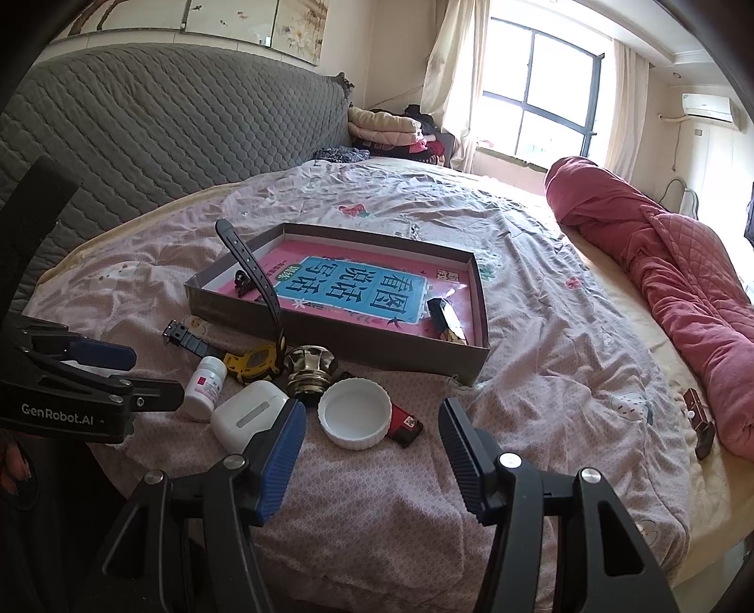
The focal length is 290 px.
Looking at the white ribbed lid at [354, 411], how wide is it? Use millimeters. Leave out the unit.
50
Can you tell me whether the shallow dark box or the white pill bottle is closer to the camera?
white pill bottle
